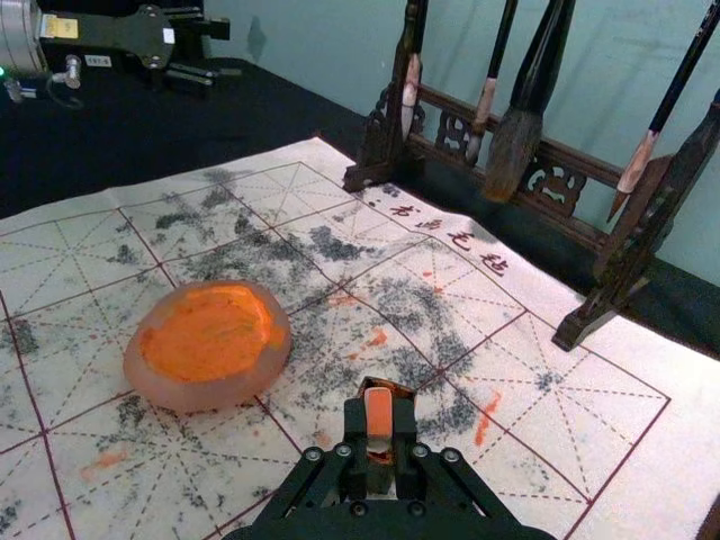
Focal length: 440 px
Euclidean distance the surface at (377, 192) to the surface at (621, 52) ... 24 centimetres
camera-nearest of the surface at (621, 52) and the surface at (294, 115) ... The surface at (621, 52)
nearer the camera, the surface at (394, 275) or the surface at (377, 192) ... The surface at (394, 275)
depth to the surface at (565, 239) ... 40 centimetres
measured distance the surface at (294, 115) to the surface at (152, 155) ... 21 centimetres
